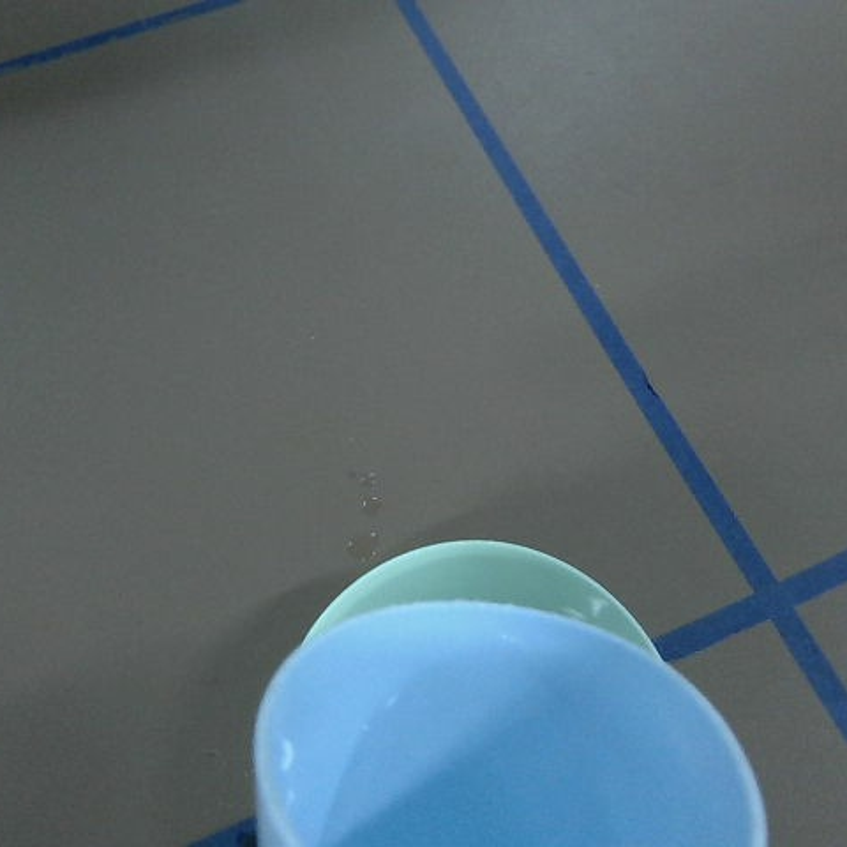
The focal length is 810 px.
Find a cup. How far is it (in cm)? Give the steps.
Location: (463, 722)
Opposite edges: (256, 723), (724, 723)
Size in pixels = 724 - 256 = 468 px
Physical size ~ 9.5 cm
Depth = focal length * physical size / size in pixels = 810 * 9.5 / 468 = 16.4 cm
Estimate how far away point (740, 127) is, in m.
0.396
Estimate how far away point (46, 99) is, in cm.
42.3
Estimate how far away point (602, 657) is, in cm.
16.5
